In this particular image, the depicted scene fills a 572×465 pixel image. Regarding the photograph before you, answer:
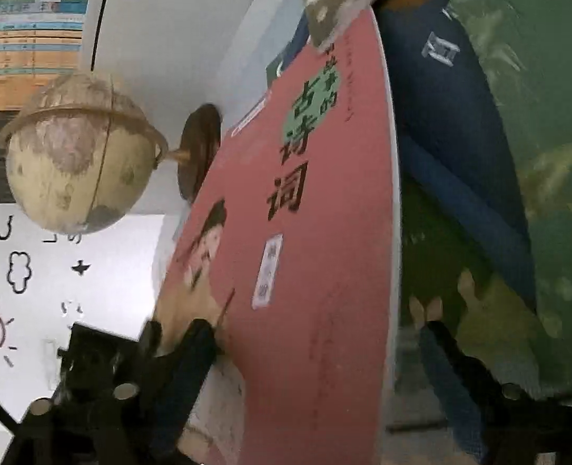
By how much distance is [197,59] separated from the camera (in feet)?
1.21

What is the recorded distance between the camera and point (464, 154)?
9.8 centimetres

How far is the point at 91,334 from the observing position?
22.7 centimetres

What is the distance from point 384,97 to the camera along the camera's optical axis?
0.10 metres

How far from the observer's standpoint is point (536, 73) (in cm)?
6.5

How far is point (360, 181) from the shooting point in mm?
91

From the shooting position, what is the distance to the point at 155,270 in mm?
796

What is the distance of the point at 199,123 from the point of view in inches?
14.28

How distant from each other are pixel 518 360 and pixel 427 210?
2.70 inches

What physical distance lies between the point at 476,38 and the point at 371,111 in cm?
4.8

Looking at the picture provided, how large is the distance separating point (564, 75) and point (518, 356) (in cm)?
9.3

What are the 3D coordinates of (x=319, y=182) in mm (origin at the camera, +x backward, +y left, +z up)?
(-108, -11, 17)

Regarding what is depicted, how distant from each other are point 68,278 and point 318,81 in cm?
178.4

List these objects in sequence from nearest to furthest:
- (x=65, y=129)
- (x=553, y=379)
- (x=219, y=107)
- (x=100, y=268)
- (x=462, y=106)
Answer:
(x=553, y=379) < (x=462, y=106) < (x=65, y=129) < (x=219, y=107) < (x=100, y=268)

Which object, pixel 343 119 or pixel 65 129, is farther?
pixel 65 129

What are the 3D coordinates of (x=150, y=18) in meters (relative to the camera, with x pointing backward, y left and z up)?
(-0.294, 0.163, 0.247)

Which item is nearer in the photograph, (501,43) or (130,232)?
(501,43)

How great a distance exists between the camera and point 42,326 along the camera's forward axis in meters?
1.25

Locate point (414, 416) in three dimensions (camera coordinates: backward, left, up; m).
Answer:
(-0.127, -0.059, -0.088)

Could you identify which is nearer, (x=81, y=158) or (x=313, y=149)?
(x=313, y=149)

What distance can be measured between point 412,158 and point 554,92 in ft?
0.21

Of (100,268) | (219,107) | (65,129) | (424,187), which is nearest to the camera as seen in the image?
(424,187)

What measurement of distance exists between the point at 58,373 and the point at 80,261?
613mm
